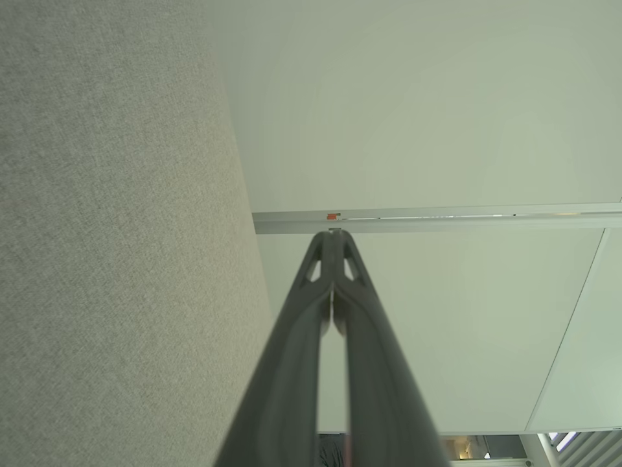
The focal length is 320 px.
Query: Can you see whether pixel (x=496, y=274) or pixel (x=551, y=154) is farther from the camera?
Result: Pixel (x=496, y=274)
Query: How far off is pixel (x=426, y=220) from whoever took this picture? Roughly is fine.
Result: 82 cm
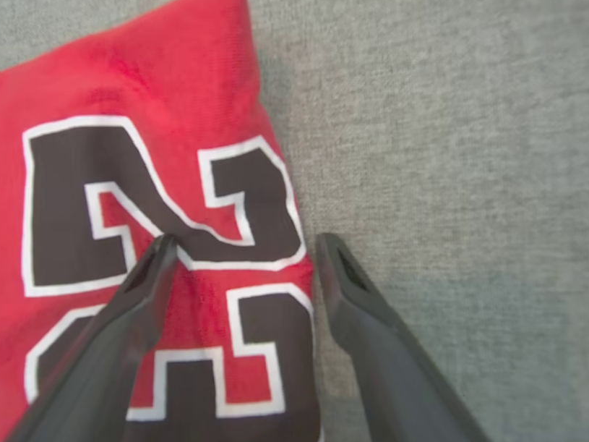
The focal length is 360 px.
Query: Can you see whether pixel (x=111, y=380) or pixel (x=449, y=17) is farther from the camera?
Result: Pixel (x=449, y=17)
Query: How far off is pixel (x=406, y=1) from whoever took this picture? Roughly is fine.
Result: 9 cm
